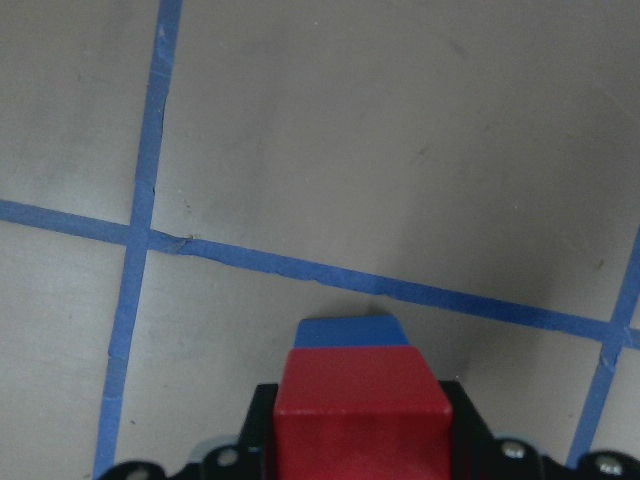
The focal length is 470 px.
Give the depth of the surface at (255, 221) relative to the camera. Measure in centimeters. Use a full sentence.
The camera sees the surface at (255, 221) at a depth of 22.0 cm.

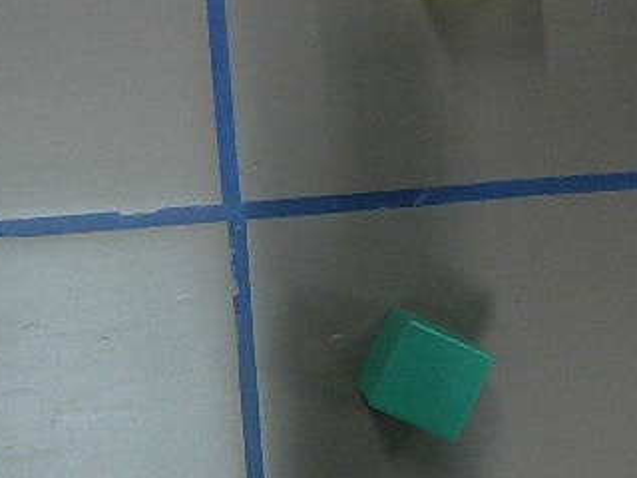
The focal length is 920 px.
Give the depth of the surface at (452, 26) relative to the camera. Measure in centimeters. Use a full sentence.
The camera sees the surface at (452, 26) at a depth of 50.9 cm.

